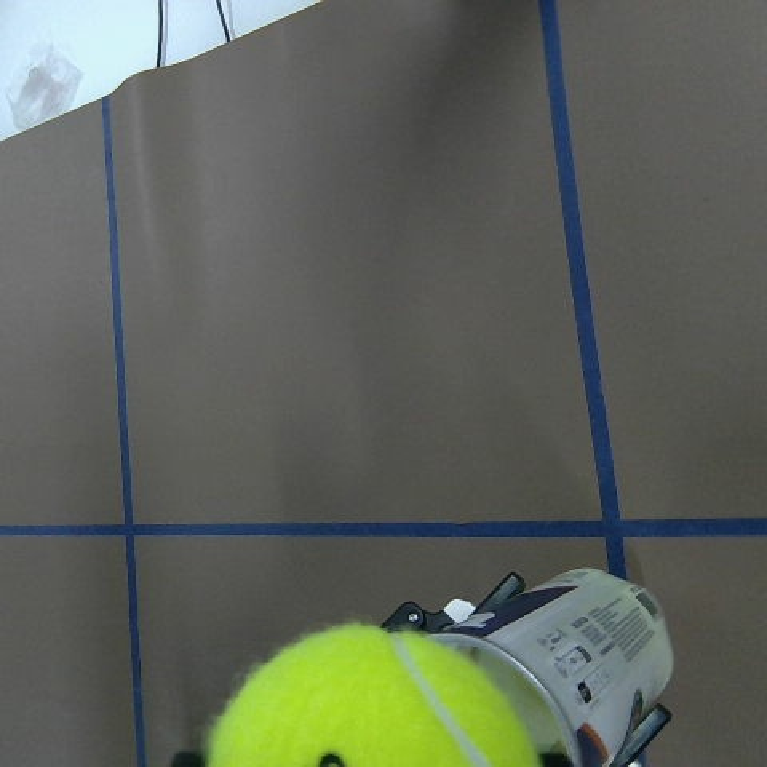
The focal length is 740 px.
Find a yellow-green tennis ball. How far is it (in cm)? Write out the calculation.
Pixel: (358, 695)
Opposite edges: (235, 695), (502, 695)
Span in the image = 502 - 235 = 267 px
Actual span ≈ 5.3 cm
Distance from the camera = focal length · actual span / span in the image = 740 · 5.3 / 267 = 14.7 cm
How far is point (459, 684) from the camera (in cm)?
14.2
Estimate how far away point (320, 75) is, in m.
0.563
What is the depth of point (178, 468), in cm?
62.5
